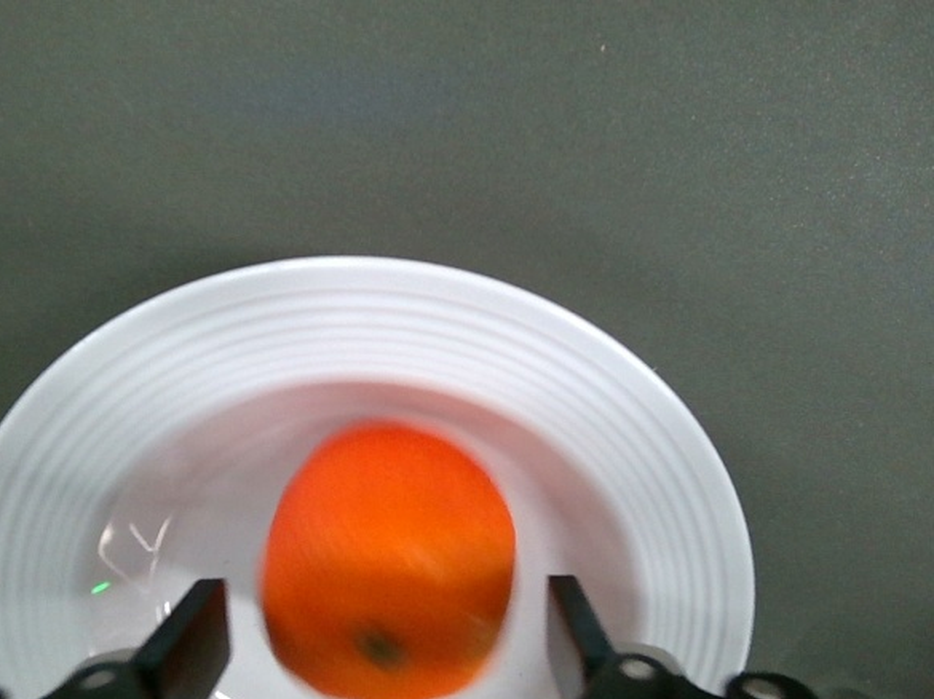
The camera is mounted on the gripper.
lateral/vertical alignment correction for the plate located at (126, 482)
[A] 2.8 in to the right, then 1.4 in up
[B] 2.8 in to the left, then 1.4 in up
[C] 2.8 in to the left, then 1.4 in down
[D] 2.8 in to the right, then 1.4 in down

B

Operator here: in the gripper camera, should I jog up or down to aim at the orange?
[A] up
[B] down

A

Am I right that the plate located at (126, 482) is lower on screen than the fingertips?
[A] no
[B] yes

A

